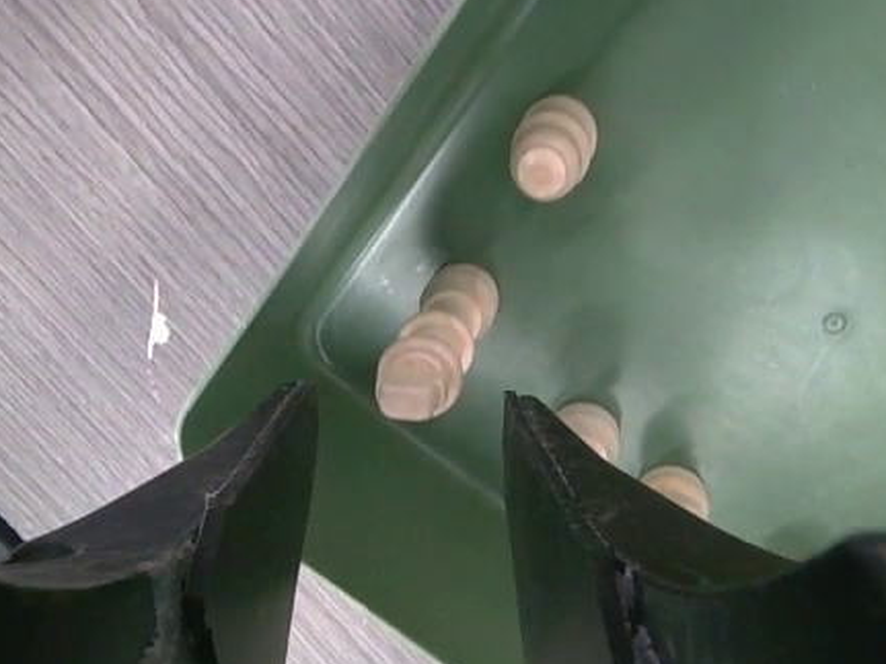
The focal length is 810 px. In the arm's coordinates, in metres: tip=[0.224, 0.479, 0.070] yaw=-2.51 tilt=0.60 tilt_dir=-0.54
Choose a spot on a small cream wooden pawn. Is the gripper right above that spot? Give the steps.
Small cream wooden pawn: pixel (424, 364)
Spot straight below the gripper: (405, 408)
Gap right in the picture ≈ 0.003 m
Gap up in the picture ≈ 0.009 m
Picture right, in the arm's axes = (cos(yaw), sin(yaw)) = (cos(-2.51), sin(-2.51)) = (-0.807, -0.590)
Picture up, in the arm's axes = (-sin(yaw), cos(yaw)) = (0.590, -0.807)
Move = gap right × picture right + gap up × picture up = 0.003 × (-0.807, -0.590) + 0.009 × (0.590, -0.807) = (0.003, -0.009) m
New position = tip + move = (0.224, 0.479) + (0.003, -0.009) = (0.227, 0.470) m
Distance to move = √(0.003² + (-0.009)²) = 0.009 m
Lined up (within 0.02 m)? 0.009 < 0.02, so yes
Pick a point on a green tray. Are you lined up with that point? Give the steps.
Green tray: pixel (808, 19)
Spot straight below the gripper: (405, 408)
Gap right in the picture ≈ 0.067 m
Gap up in the picture ≈ 0.070 m
Picture right, in the arm's axes = (cos(yaw), sin(yaw)) = (cos(-2.51), sin(-2.51)) = (-0.807, -0.590)
Picture up, in the arm's axes = (-sin(yaw), cos(yaw)) = (0.590, -0.807)
Move = gap right × picture right + gap up × picture up = 0.067 × (-0.807, -0.590) + 0.070 × (0.590, -0.807) = (-0.013, -0.096) m
New position = tip + move = (0.224, 0.479) + (-0.013, -0.096) = (0.211, 0.383) m
Distance to move = √((-0.013)² + (-0.096)²) = 0.097 m
Lined up (within 0.02 m)? 0.097 ≥ 0.02, so no
